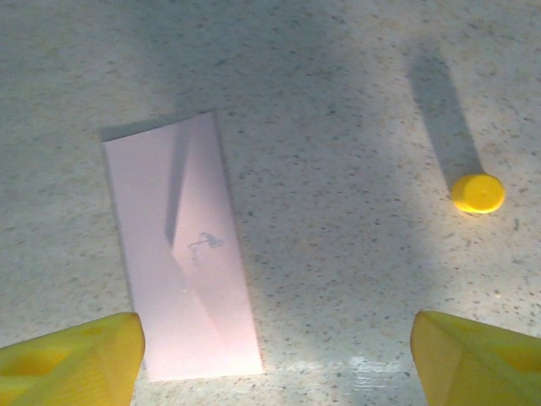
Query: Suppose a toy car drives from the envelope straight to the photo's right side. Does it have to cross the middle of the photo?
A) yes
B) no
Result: A
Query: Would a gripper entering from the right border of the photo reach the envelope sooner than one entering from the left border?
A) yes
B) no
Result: B
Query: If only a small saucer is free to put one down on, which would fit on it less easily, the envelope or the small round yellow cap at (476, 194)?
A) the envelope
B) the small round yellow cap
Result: A
